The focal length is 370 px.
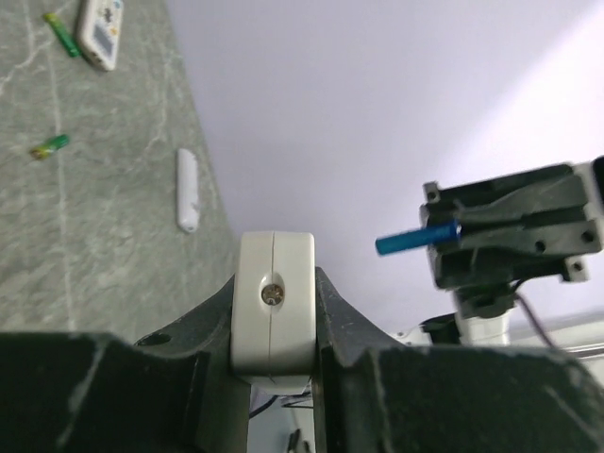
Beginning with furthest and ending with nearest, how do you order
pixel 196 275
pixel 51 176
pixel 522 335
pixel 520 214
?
pixel 522 335 > pixel 196 275 > pixel 51 176 > pixel 520 214

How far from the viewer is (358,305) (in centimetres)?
84.8

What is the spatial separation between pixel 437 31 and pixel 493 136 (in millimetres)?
235

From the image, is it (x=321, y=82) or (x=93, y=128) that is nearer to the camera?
(x=93, y=128)

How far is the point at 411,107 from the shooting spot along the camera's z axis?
0.745 metres

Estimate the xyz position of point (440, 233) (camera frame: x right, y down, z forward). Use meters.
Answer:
(0.070, 0.002, 0.184)

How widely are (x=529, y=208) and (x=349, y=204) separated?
1.891 ft

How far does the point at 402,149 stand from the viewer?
765mm

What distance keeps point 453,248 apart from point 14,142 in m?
0.348

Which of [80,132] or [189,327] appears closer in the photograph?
[189,327]

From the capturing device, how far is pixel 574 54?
705 millimetres

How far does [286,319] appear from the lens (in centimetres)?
8.3

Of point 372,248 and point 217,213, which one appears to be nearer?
point 217,213

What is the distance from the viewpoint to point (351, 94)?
0.749 m

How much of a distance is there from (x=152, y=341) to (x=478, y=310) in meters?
0.359

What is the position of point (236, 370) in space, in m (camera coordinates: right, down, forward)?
(-0.014, 0.032, 0.082)

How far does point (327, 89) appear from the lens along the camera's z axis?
29.52 inches

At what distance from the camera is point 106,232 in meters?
0.395

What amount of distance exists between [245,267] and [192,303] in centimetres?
49.4

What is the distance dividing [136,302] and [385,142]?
565 mm

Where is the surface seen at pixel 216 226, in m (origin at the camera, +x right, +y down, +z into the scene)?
(-0.164, -0.006, 0.721)

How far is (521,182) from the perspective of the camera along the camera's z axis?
248mm

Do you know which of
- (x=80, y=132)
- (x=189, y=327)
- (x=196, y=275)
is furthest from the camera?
(x=196, y=275)
